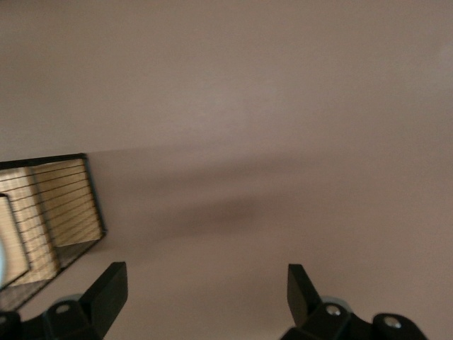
Question: Would the hand remain short of the basket near (67, 212) following a 10 centimetres forward move along its axis?
a. Yes
b. No
Answer: a. Yes

